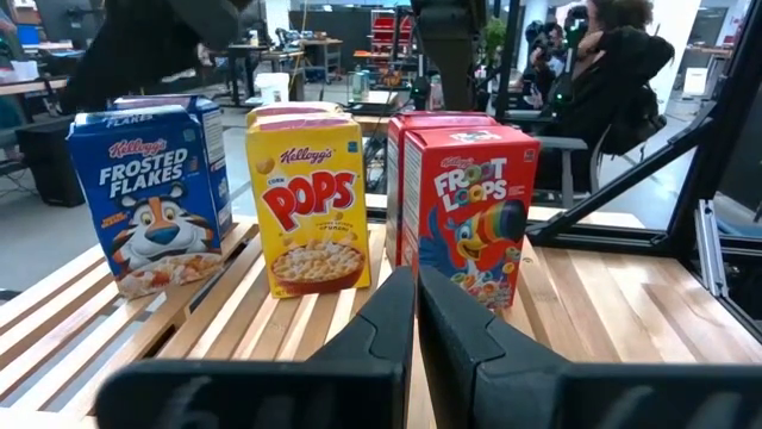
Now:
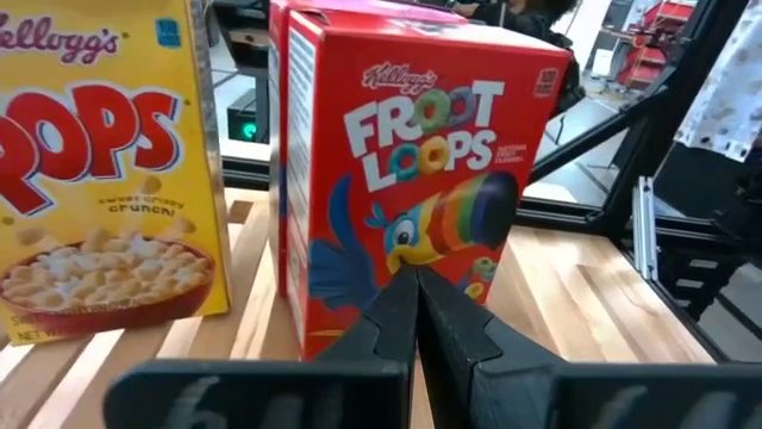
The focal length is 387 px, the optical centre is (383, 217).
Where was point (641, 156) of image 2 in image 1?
[696, 182]
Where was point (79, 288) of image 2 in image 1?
[302, 269]
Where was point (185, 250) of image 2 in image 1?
[351, 250]
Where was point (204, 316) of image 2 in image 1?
[357, 288]
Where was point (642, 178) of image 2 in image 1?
[702, 201]
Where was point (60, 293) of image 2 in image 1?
[294, 271]
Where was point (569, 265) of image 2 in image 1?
[634, 283]
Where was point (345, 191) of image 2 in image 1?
[435, 212]
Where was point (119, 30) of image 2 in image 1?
[332, 148]
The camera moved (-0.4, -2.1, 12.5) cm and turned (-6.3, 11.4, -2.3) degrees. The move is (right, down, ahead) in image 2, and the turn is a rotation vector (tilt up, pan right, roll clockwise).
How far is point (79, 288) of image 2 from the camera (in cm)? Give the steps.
Same point in image 1: (302, 269)
Lens distortion: small
Corrected for the turn = (302, 269) rotated by (6.3, -11.4, 2.3) degrees = (217, 223)
Shift in x = 217 - 79 = 138 px
Pixels from centre = 217 - 383 = -166 px
Depth = (focal length · move right - pixels from centre · move ahead) / shift = (387 · (-0.4) - (-166) · 12.5) / 138 = (-154.8 - (-2075)) / 138 = 1920.2 / 138 = 13.9 cm
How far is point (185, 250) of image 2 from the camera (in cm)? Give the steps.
Same point in image 1: (351, 250)
Lens distortion: small
Corrected for the turn = (351, 250) rotated by (6.3, -11.4, 2.3) degrees = (271, 205)
Shift in x = 271 - 185 = 86 px
Pixels from centre = 271 - 383 = -112 px
Depth = (focal length · move right - pixels from centre · move ahead) / shift = (387 · (-0.4) - (-112) · 12.5) / 86 = (-154.8 - (-1400)) / 86 = 1245.2 / 86 = 14.5 cm
